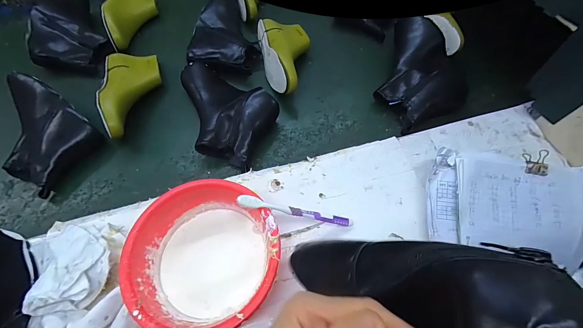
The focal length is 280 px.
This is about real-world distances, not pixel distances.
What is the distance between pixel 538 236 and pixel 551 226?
0.101 feet

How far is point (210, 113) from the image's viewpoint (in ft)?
1.806

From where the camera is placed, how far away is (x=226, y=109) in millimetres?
530

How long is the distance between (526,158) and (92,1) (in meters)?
1.077

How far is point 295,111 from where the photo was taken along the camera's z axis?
59.0 cm

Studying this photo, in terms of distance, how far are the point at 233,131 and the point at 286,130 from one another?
10.7 cm

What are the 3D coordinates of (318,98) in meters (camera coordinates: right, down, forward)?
(0.059, -0.142, 0.601)

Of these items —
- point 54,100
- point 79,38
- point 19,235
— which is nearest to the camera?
point 19,235

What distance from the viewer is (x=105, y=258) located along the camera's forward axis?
36.6 cm

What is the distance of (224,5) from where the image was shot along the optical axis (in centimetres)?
73.4

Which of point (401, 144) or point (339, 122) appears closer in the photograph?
point (401, 144)

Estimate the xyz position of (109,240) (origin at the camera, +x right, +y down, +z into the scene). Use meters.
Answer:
(-0.259, 0.109, 0.394)

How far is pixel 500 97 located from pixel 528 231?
0.303m

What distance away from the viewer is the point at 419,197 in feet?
1.478

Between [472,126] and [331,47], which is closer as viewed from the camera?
[472,126]

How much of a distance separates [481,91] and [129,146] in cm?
75.3

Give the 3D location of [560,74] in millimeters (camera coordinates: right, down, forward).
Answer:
(443, -148, 454)

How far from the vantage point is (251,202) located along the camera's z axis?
36.0cm

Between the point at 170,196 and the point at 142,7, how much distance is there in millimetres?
607

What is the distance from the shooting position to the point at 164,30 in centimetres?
74.0

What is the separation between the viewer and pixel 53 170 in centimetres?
49.7

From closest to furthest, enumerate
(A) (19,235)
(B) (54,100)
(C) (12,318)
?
(C) (12,318), (A) (19,235), (B) (54,100)

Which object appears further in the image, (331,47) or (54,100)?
(331,47)
